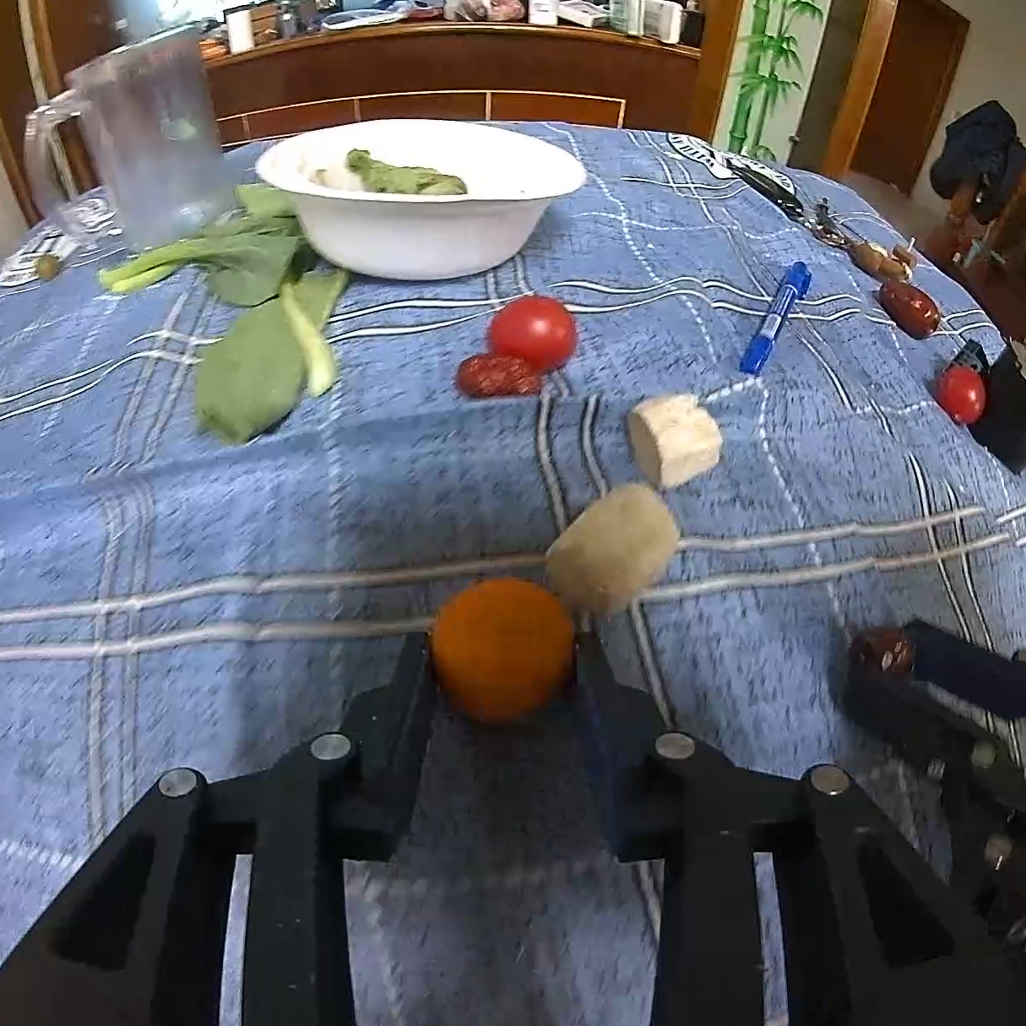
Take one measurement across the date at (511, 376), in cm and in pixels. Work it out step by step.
True size ~ 3.1 cm
Endpoints: (456, 376), (545, 376)
Size in pixels = 545 - 456 = 89 px
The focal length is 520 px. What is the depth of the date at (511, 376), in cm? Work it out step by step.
Depth = focal length * true size / size in pixels = 520 * 3.1 / 89 = 18.1 cm
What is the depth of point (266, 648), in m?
0.131
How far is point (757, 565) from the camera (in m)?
0.152
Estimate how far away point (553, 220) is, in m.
0.259
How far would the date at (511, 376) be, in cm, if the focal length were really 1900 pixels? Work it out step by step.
Depth = focal length * true size / size in pixels = 1900 * 3.1 / 89 = 66.2 cm
